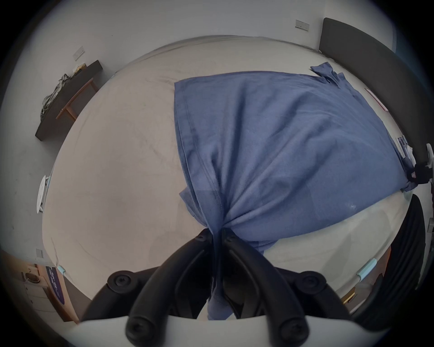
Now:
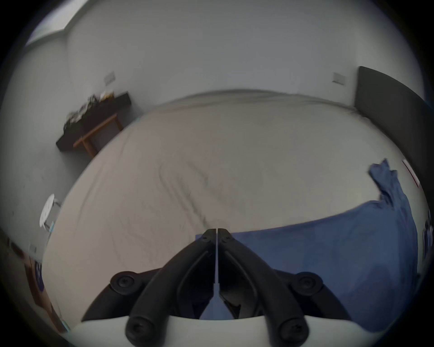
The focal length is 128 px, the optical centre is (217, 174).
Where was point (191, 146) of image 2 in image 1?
[166, 64]
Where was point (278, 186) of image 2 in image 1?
[226, 63]
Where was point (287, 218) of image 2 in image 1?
[231, 70]
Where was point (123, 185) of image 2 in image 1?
[117, 95]
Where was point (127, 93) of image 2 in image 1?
[97, 60]
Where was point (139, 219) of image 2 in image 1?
[134, 96]
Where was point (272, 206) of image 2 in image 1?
[221, 68]
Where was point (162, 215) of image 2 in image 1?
[151, 87]
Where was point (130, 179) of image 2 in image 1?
[122, 91]
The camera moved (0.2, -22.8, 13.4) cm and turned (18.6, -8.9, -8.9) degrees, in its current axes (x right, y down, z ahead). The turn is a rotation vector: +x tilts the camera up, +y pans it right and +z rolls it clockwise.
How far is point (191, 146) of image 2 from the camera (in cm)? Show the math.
Same point in image 1: (166, 64)
Lens distortion: too large to triangulate
Estimated depth ≈ 36.1 cm
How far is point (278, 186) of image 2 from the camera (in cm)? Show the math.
Same point in image 1: (226, 63)
Lens distortion: too large to triangulate
Estimated depth ≈ 22.4 cm
